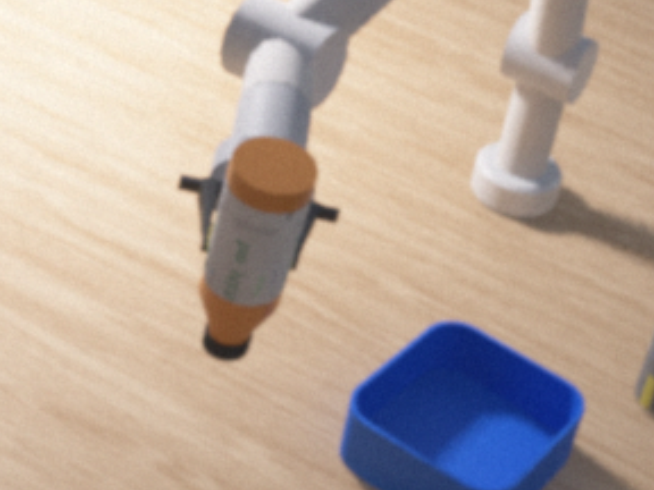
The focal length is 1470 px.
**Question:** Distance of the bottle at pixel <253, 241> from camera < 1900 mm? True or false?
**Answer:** true

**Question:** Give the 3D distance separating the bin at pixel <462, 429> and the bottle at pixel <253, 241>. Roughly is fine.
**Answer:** 339 mm

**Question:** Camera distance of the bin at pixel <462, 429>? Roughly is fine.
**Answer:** 1125 mm

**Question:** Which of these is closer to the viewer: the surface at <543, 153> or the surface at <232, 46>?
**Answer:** the surface at <232, 46>

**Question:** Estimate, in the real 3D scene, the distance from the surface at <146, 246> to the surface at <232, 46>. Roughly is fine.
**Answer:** 264 mm

